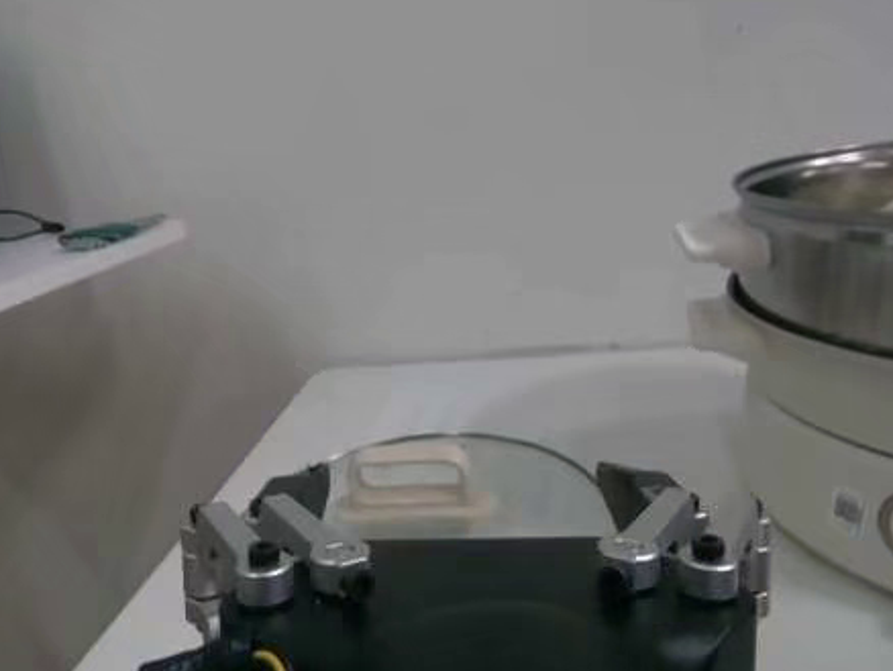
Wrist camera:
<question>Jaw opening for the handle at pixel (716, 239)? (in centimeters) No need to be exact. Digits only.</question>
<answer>5</answer>
